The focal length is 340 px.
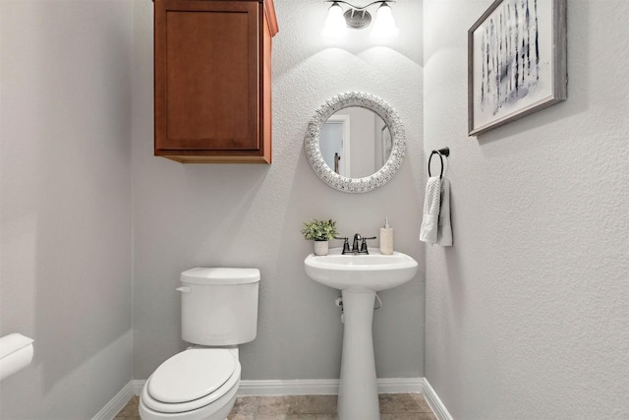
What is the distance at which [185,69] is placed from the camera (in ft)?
5.23

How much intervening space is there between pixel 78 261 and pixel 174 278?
553mm

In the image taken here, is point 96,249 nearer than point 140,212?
Yes

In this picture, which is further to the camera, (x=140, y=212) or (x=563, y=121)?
(x=140, y=212)

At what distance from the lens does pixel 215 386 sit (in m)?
1.33

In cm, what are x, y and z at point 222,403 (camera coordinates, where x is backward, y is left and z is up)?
(-131, 35, -74)

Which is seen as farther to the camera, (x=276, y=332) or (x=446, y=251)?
(x=276, y=332)

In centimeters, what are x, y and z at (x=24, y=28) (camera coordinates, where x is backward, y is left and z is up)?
(-124, 105, 66)

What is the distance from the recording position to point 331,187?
199 cm

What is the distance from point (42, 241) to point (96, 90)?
0.77 metres

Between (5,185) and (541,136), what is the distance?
1.73 m

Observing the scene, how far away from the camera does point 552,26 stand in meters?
0.93

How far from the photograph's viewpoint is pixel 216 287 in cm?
178

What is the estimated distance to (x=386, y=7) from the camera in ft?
6.31

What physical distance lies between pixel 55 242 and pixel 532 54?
1.84 metres

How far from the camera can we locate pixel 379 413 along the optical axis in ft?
5.93

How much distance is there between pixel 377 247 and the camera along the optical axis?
2.03 metres

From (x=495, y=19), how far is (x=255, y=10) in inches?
40.1

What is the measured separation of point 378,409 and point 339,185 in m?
1.19

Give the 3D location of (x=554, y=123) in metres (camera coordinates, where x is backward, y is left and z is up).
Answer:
(-0.96, -0.67, 0.24)

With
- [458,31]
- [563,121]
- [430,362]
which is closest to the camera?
[563,121]

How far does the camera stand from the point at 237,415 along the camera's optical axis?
1.83 meters

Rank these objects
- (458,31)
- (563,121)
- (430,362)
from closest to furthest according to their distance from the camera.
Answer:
(563,121)
(458,31)
(430,362)
